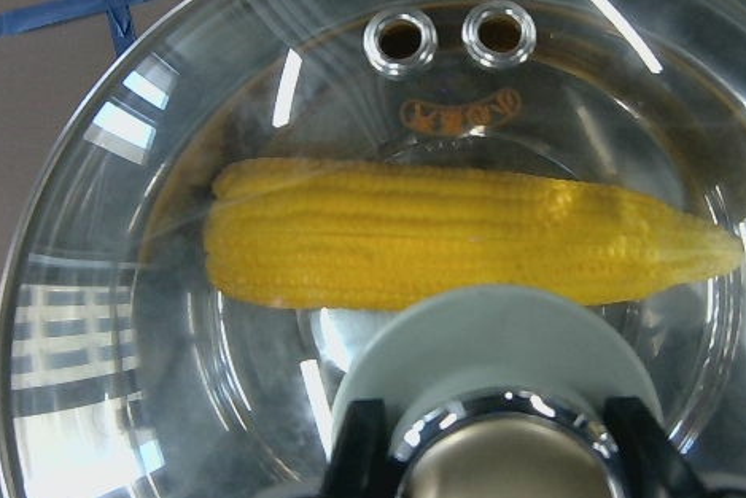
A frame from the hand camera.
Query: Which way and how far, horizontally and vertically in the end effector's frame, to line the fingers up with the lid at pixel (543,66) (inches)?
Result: Move the gripper 0.8 inches right and 3.3 inches up.
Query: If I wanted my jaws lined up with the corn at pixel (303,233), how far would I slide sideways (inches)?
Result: It comes to 2.2 inches left.
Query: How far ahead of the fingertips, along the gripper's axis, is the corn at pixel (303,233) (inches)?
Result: Approx. 2.9 inches.
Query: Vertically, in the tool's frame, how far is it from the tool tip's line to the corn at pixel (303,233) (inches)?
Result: 1.2 inches up in the wrist view.
